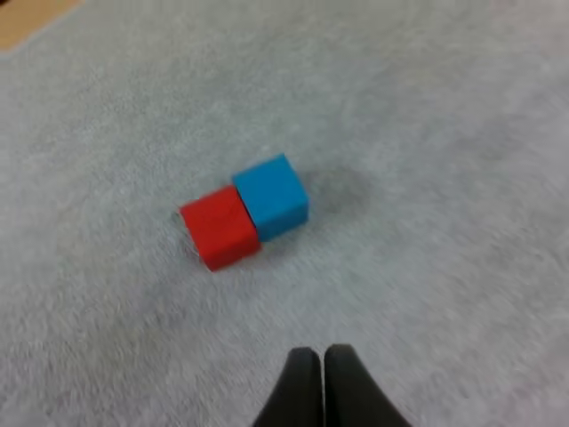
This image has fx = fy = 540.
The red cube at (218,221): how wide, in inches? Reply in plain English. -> The width across the red cube at (218,221) works out to 1.5 inches.
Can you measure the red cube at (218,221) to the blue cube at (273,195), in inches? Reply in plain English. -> The 3D distance between the red cube at (218,221) and the blue cube at (273,195) comes to 1.6 inches.
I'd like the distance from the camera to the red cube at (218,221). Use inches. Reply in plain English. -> Looking through the camera, the red cube at (218,221) is about 13.8 inches away.
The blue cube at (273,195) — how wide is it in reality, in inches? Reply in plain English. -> Measured across, the blue cube at (273,195) comes to 1.5 inches.
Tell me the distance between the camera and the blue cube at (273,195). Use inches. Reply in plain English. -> The z-distance from the camera to the blue cube at (273,195) is 13.9 inches.
